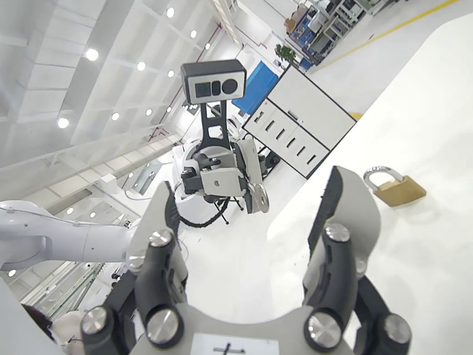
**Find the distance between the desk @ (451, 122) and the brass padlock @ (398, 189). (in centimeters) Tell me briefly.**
It's about 11.6 cm.

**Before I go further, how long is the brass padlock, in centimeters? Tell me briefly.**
Estimated 6.4 cm.

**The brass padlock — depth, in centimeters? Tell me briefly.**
About 24.6 cm from the camera.

